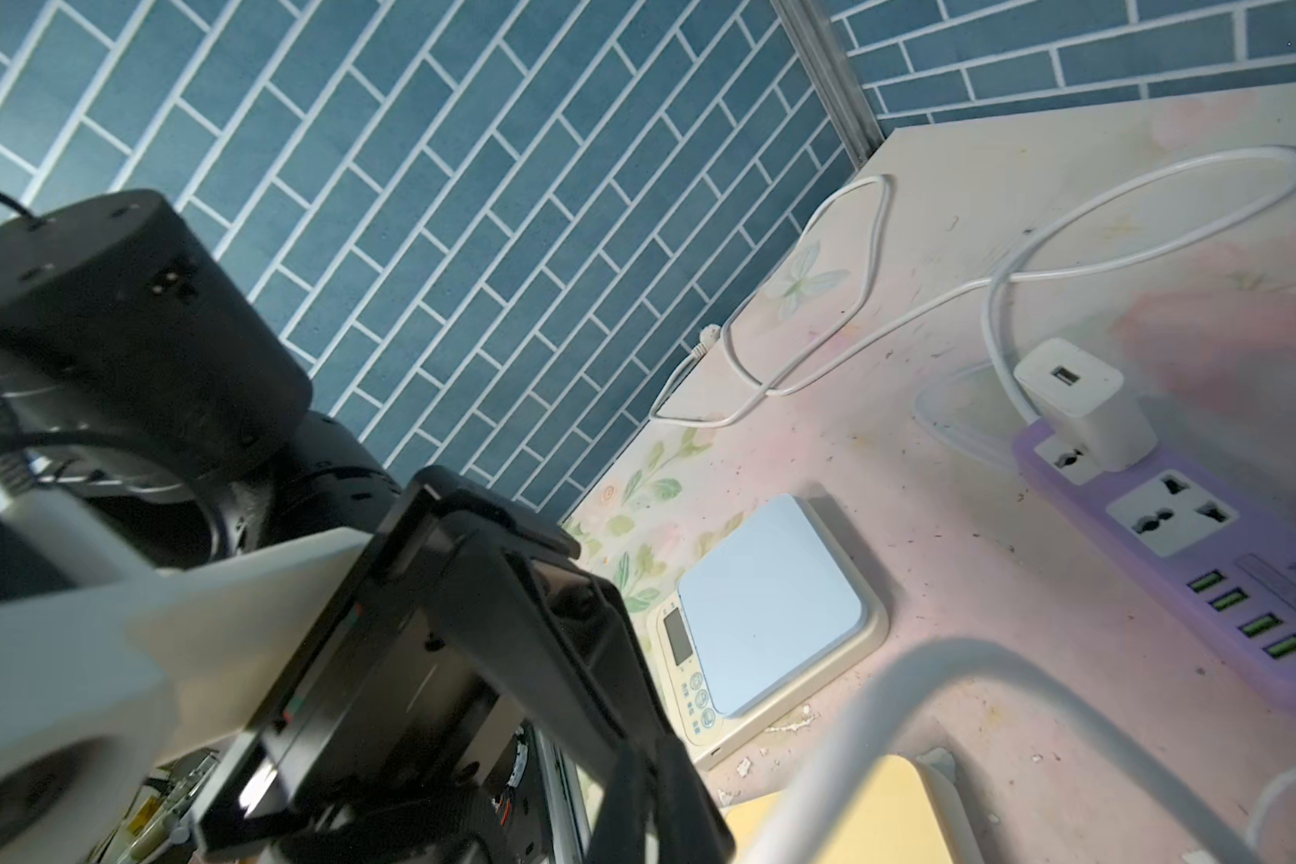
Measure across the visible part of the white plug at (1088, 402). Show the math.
Real size ≈ 7.4 cm
Opposite edges: (1042, 342), (1135, 463)
Apparent size = √((1135 − 1042)² + (463 − 342)²) = 153 px
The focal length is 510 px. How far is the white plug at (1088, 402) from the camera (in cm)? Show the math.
Depth = focal length × real size ÷ apparent size = 510 × 7.4 ÷ 153 = 24.7 cm
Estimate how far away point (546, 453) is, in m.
0.728
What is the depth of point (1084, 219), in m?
0.389
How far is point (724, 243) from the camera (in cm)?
68.3
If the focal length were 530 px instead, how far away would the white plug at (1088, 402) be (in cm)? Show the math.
Depth = focal length × real size ÷ apparent size = 530 × 7.4 ÷ 153 = 25.6 cm
